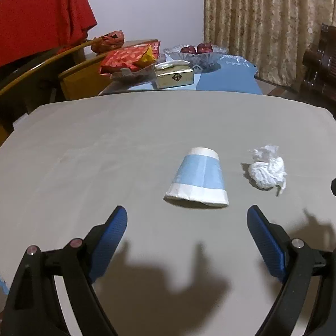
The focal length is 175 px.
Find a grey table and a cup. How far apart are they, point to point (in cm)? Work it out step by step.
Grey table: pixel (101, 136), depth ≈ 36.2 cm
Cup: pixel (197, 179), depth ≈ 22.7 cm
Difference in the image plane ≈ 22.6 cm
Depth difference = 36.2 − 22.7 = 13.5 cm
Total distance = √(difference in the image plane² + depth difference²) = √(22.6² + 13.5²) = 26.3 cm
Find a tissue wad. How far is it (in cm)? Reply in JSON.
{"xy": [268, 171], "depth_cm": 23.8}
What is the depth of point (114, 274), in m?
0.171
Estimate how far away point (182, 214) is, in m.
0.230
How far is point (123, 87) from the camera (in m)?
0.548
